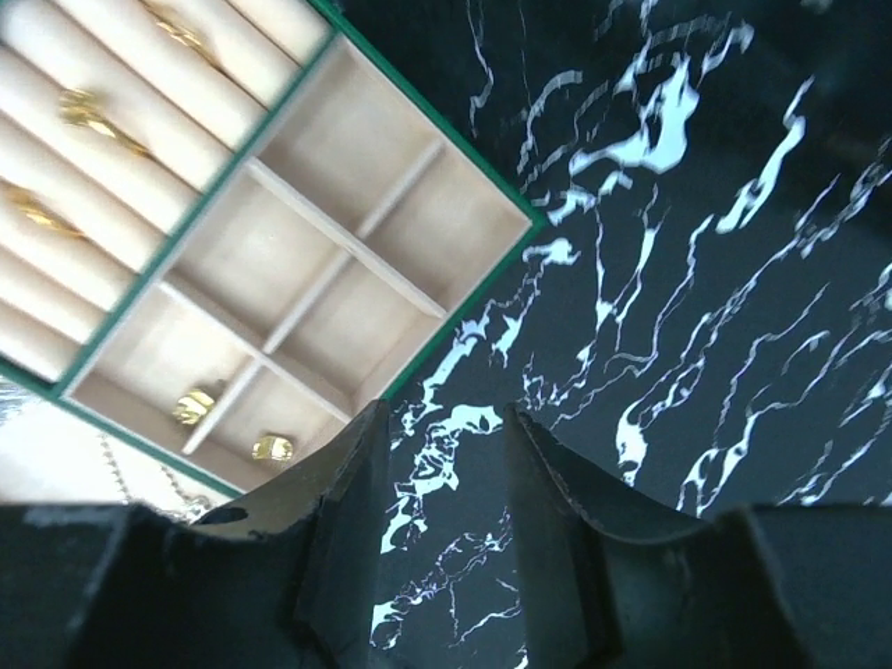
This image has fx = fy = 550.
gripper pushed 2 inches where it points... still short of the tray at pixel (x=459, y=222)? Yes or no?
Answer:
yes
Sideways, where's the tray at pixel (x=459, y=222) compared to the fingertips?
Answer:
0.2 inches right
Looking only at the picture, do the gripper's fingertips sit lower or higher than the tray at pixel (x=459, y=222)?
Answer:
lower
